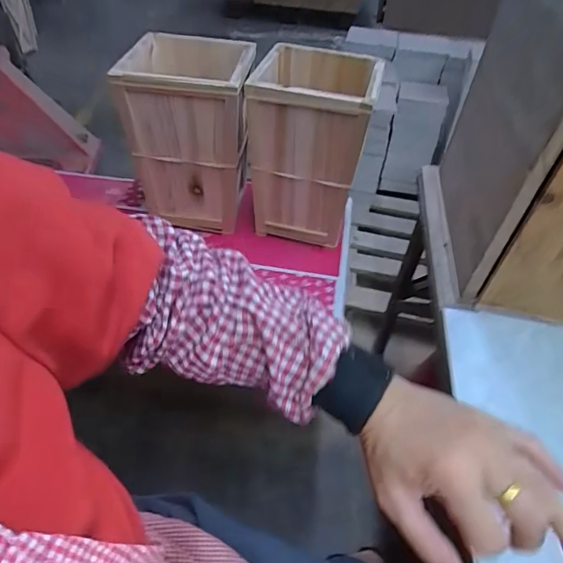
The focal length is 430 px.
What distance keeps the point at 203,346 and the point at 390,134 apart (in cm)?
156.0

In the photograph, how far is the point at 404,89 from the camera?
162.5 centimetres

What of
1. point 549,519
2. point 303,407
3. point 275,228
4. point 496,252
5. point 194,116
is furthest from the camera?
point 275,228

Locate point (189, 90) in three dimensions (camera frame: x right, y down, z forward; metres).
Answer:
(-0.169, -0.352, 0.791)

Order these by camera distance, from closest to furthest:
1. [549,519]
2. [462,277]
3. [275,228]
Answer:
[549,519]
[462,277]
[275,228]

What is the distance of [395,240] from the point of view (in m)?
1.554

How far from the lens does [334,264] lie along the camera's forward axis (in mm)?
1038

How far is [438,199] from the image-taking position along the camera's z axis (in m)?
0.771

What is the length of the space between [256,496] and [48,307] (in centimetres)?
97.6

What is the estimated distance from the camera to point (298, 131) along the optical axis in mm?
930

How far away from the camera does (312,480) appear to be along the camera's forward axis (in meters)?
1.060

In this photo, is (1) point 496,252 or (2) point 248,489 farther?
(2) point 248,489

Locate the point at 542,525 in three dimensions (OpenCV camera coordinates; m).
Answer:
(0.152, 0.142, 0.251)

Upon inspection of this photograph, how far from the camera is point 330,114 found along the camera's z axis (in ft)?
2.666

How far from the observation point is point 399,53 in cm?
160.9

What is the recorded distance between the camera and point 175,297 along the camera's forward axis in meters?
0.309

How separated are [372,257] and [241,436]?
78.3 centimetres

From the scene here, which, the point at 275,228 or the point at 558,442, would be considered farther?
the point at 275,228

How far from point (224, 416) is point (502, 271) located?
75.8 cm

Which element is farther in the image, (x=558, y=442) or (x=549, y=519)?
(x=558, y=442)

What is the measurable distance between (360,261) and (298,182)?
65.1 cm

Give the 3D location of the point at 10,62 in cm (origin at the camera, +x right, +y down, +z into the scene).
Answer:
(-117.4, -94.7, 186.4)

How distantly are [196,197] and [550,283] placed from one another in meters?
0.752
